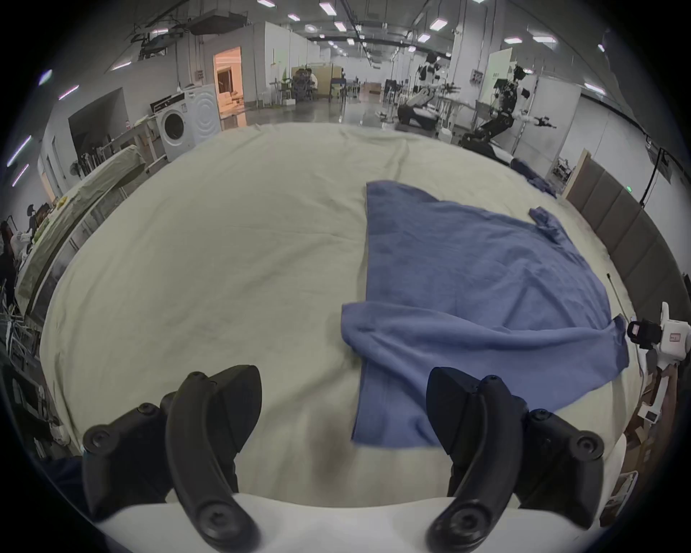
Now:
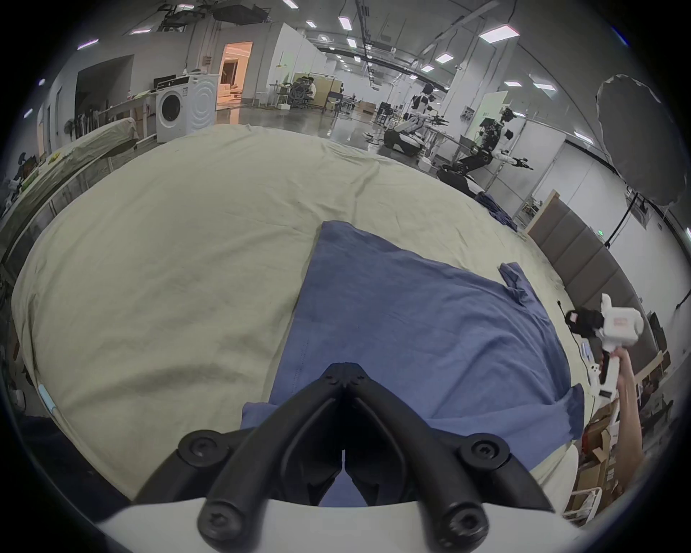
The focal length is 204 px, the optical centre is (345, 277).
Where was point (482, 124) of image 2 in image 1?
[495, 86]
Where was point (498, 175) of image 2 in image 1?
[521, 138]
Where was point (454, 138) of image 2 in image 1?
[469, 104]
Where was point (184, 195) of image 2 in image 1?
[198, 214]
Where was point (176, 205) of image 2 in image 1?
[190, 227]
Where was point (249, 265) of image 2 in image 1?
[289, 292]
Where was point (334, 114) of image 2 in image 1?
[341, 100]
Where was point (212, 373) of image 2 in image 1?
[267, 439]
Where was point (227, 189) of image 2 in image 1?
[246, 198]
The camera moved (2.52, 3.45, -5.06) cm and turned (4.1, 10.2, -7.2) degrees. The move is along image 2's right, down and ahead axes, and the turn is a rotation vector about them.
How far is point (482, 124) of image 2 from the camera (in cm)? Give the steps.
In image 1: (495, 86)
Lens distortion: too large to triangulate
Depth by eye: about 172.4 cm
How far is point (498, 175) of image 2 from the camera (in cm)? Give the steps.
In image 1: (521, 138)
Lens distortion: too large to triangulate
Depth by eye: about 251.5 cm
